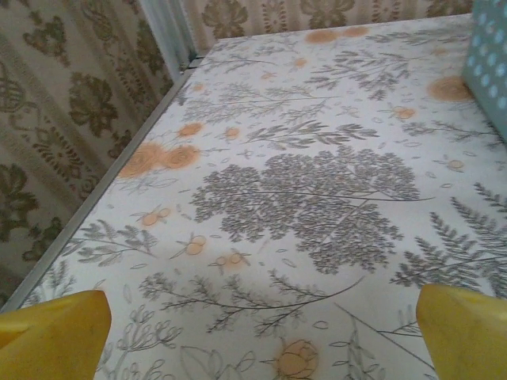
How far should the hand move laterally to line up with the blue basket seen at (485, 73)?
Answer: It's 161 mm right.
Up or down, in the image from the gripper's camera, to point the fingers at the blue basket?
Answer: In the picture, up.
Range to the blue basket?
Answer: 218 mm, roughly.
